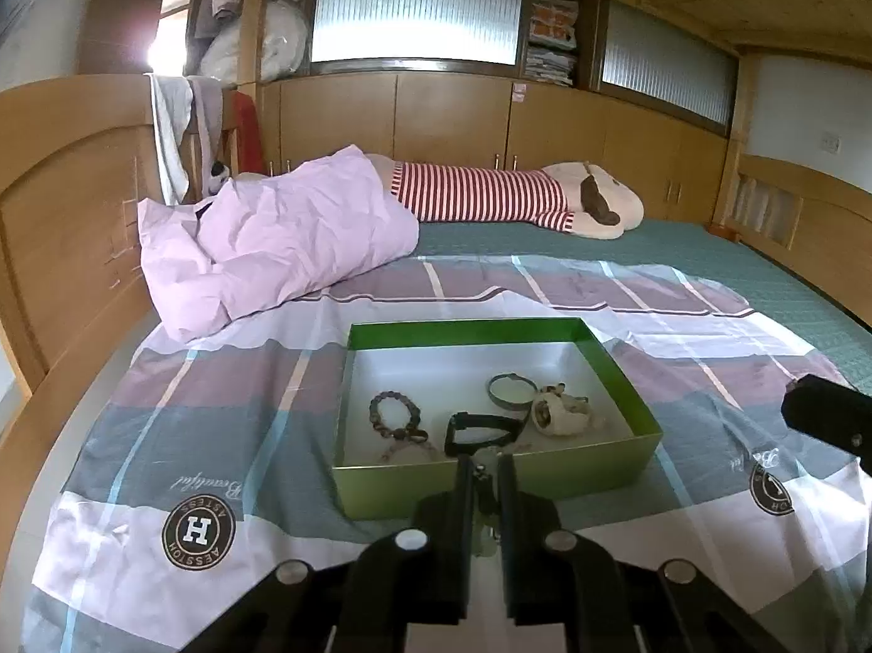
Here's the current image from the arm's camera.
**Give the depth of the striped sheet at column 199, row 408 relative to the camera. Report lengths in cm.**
The camera is 36.5 centimetres from the striped sheet at column 199, row 408.

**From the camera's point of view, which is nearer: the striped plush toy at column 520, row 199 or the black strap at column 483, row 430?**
Pretty sure it's the black strap.

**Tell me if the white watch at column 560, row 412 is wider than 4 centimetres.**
Yes

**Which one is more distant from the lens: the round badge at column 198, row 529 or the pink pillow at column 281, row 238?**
The pink pillow, I'd say.

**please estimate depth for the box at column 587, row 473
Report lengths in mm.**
The camera is 312 millimetres from the box at column 587, row 473.

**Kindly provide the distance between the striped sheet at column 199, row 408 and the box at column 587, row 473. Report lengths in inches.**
About 16.8 inches apart.

